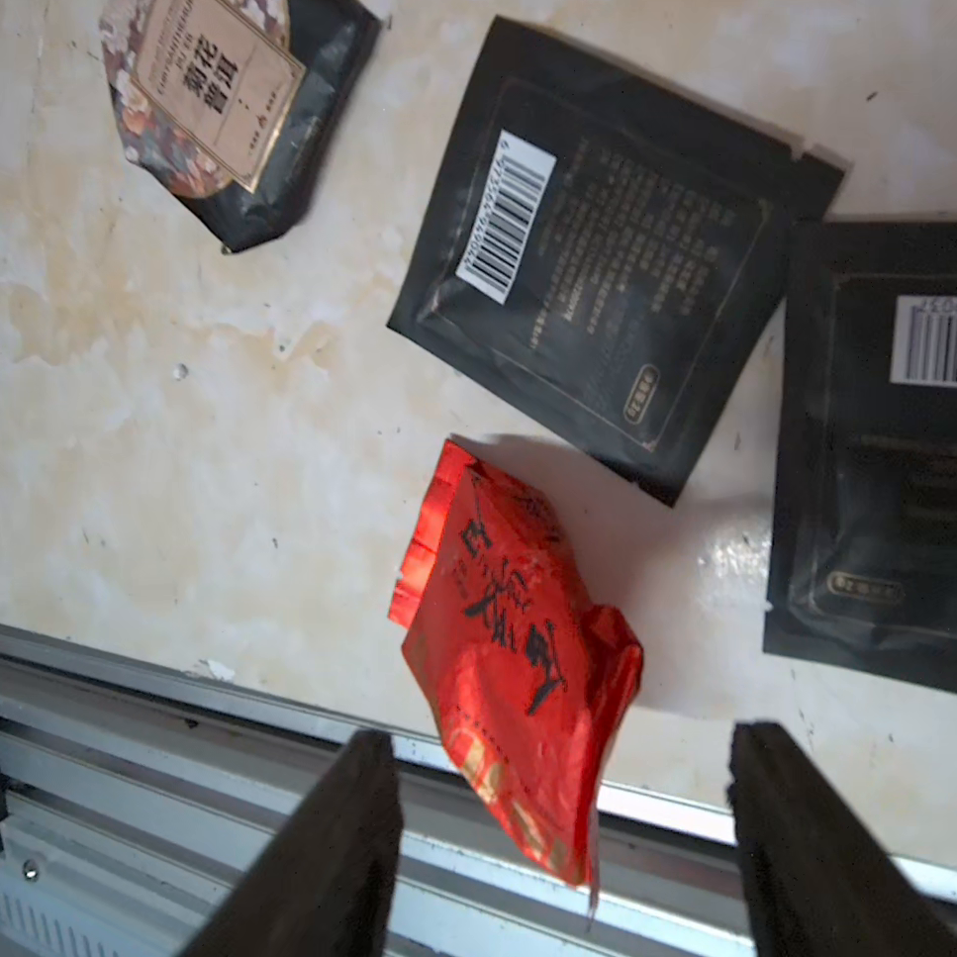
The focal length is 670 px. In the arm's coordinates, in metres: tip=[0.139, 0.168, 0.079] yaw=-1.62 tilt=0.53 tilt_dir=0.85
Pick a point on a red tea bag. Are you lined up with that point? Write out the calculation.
Red tea bag: pixel (518, 639)
Going straight down, the gripper lands at: (634, 666)
Offset right in the picture ~ -0.027 m
Offset up in the picture ~ -0.002 m
Picture right, in the arm's axes = (cos(yaw), sin(yaw)) = (cos(-1.62), sin(-1.62)) = (-0.049, -0.999)
Picture up, in the arm's axes = (-sin(yaw), cos(yaw)) = (0.999, -0.049)
Move = offset right * picture right + offset up * picture up = -0.027 * (-0.049, -0.999) + (-0.002) * (0.999, -0.049) = (-0.001, 0.027) m
Target = tip + move = (0.139, 0.168) + (-0.001, 0.027) = (0.138, 0.195) m
Distance to move = sqrt((-0.001)**2 + 0.027**2) = 0.027 m
Lined up (within 0.02 m)? 0.027 >= 0.02, so no
